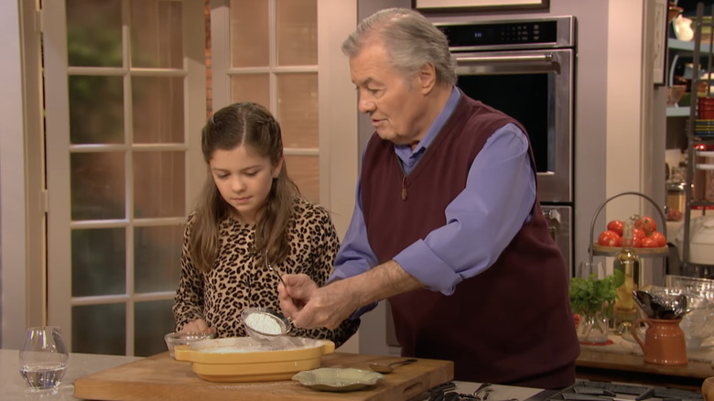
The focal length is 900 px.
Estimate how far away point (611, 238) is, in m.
3.090
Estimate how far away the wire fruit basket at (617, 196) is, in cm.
306.2
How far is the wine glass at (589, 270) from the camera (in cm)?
288.7
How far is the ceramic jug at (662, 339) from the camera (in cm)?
247.7
